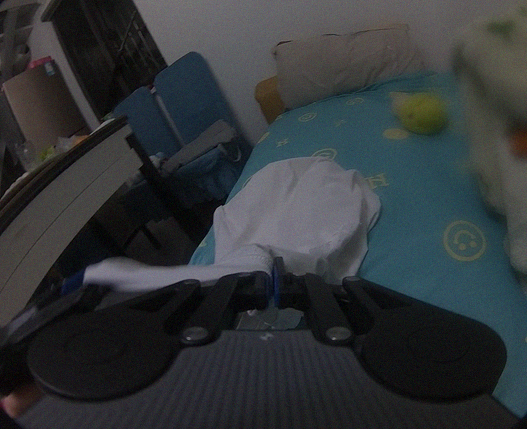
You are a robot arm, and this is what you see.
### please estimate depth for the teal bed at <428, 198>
roughly 34.7 centimeters

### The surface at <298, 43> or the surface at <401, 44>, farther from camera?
the surface at <298, 43>

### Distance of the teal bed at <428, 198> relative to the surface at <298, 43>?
roughly 96.9 centimeters

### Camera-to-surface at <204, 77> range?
roughly 120.2 centimeters

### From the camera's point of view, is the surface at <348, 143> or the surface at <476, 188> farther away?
the surface at <348, 143>

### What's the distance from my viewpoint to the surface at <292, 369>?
roughly 4.4 centimeters

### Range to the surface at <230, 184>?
roughly 110.9 centimeters

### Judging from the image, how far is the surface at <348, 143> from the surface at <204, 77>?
roughly 99.5 centimeters

